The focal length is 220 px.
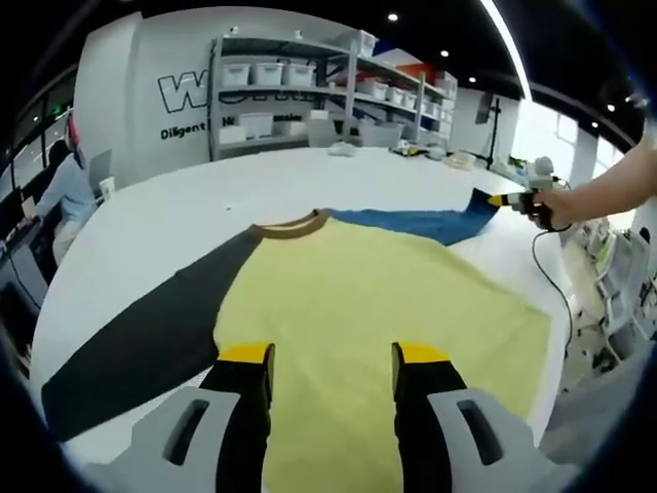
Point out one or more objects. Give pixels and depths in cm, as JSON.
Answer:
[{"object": "white desk", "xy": [309, 180], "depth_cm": 58.0}]

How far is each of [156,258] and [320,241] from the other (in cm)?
26.1

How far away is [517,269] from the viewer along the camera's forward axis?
0.286 m

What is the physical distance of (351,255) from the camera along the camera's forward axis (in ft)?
0.964

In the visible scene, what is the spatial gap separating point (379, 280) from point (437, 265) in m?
0.102

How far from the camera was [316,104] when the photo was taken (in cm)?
256.6

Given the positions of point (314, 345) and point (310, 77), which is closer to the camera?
point (314, 345)

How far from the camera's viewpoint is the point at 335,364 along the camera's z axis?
163 millimetres

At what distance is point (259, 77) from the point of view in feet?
4.965

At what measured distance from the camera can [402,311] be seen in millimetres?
216

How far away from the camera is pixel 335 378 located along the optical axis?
0.152 metres

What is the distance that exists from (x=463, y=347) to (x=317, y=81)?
10.601ft

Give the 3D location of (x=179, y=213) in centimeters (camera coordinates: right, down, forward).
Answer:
(-33.1, -6.9, 38.0)

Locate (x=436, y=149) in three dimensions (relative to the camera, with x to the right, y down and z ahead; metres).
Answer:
(0.659, -0.607, 1.175)

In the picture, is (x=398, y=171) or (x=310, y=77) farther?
(x=310, y=77)

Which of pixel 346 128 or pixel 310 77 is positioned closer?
pixel 310 77

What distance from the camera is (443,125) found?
12.925 feet

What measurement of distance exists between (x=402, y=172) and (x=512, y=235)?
19.16 inches
